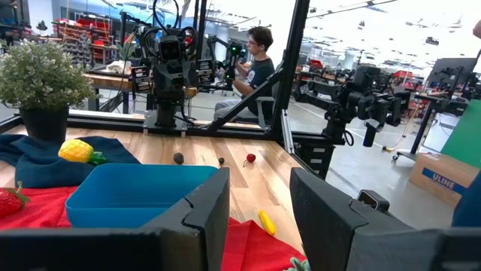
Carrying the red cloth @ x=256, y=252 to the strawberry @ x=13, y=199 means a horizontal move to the left in the frame.
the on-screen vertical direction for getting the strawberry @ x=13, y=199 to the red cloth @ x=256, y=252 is down
